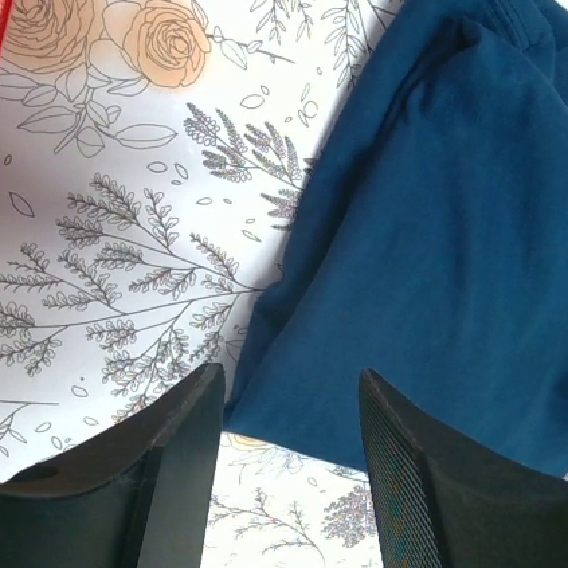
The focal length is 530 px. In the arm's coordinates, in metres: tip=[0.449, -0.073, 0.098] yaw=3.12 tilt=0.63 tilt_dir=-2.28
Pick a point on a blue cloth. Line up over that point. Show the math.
Blue cloth: at (480, 255)
Spot straight below the gripper: (207, 288)
Error right in the image ≈ 0.109 m
Error up in the image ≈ 0.010 m
Image right, in the arm's axes = (cos(yaw), sin(yaw)) = (cos(3.12), sin(3.12)) = (-1.000, 0.022)
Image up, in the arm's axes = (-sin(yaw), cos(yaw)) = (-0.022, -1.000)
Move = error right × image right + error up × image up = 0.109 × (-1.000, 0.022) + 0.010 × (-0.022, -1.000) = (-0.109, -0.008) m
Target = tip + move = (0.449, -0.073) + (-0.109, -0.008) = (0.340, -0.081) m
Distance to move = √((-0.109)² + (-0.008)²) = 0.109 m
Lined up already (within 0.02 m)? 0.109 ≥ 0.02, so no
